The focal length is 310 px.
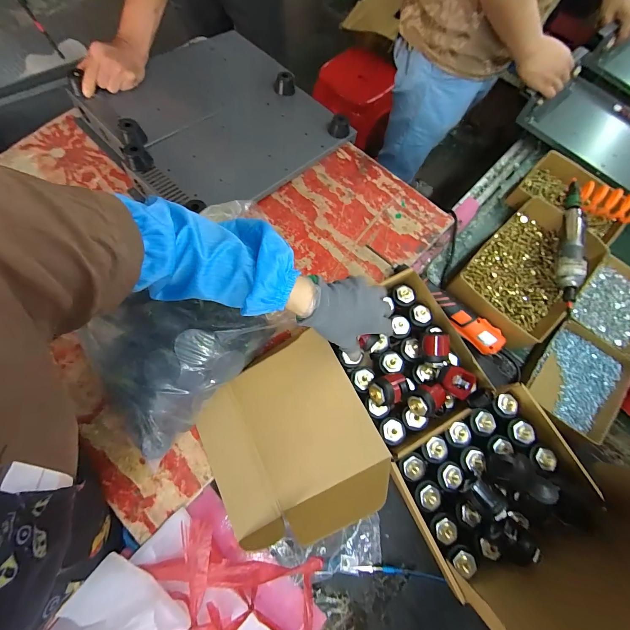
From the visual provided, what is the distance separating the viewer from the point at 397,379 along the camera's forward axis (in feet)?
1.524

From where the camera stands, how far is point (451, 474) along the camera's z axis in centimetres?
46.8

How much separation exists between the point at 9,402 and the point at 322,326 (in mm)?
274

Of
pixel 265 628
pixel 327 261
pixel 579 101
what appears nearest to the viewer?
pixel 265 628

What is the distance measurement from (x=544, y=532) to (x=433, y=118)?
884 mm

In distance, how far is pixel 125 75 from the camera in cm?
64.7

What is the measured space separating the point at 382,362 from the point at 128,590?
0.457m

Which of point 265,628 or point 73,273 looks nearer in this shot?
point 73,273

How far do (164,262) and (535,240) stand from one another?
0.699 metres

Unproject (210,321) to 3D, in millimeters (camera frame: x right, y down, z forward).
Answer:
(-141, 9, 415)

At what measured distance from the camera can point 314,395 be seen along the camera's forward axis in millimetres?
512

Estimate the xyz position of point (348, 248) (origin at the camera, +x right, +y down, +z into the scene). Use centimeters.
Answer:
(6.9, -13.6, 62.5)

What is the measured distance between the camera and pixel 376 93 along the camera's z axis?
1256 millimetres

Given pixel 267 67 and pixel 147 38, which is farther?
pixel 267 67

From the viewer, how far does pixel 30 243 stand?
7.84 inches

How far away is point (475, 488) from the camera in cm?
43.6

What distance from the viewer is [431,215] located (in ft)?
2.178

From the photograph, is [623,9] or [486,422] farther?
[623,9]

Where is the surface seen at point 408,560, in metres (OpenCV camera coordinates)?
(0.144, 0.377, 0.472)

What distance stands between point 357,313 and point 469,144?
6.431ft

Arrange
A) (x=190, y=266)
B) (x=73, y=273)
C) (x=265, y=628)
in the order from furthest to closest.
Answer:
(x=265, y=628) > (x=190, y=266) > (x=73, y=273)

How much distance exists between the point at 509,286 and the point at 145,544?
75.6cm

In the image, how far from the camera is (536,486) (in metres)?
0.421
